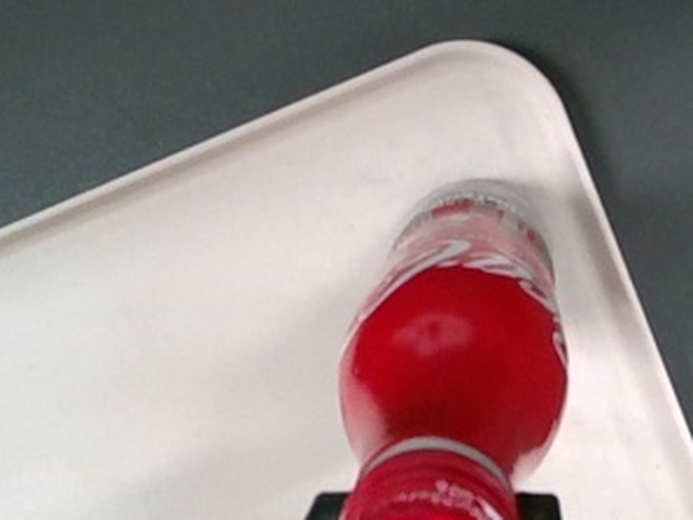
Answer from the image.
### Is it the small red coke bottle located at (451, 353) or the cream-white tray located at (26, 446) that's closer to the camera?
The small red coke bottle.

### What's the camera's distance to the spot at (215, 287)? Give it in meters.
Approximately 0.322 m.

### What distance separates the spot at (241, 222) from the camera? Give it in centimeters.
Approximately 31.7 cm.

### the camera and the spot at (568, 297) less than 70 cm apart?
Yes.

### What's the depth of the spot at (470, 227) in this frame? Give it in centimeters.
Approximately 23.5 cm.

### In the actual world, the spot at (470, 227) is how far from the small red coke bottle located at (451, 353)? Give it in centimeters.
Approximately 6.9 cm.

